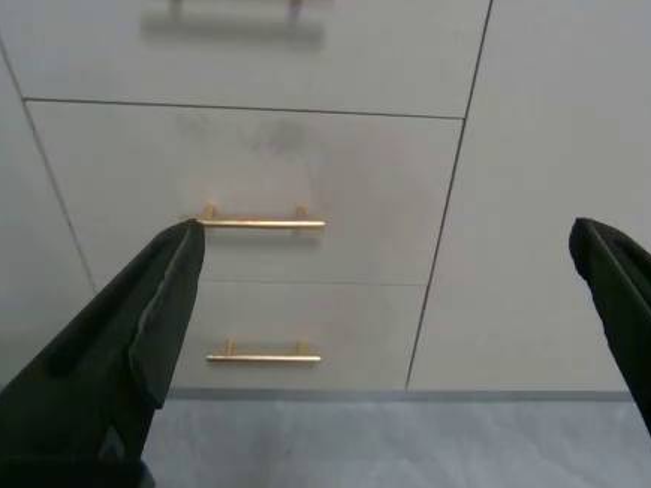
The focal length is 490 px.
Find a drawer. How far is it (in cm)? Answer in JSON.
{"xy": [364, 51], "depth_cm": 40.9}
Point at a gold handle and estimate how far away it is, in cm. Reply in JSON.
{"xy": [264, 358], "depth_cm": 63.5}
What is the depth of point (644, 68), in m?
0.429
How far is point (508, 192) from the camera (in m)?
0.508
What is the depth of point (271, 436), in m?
0.759
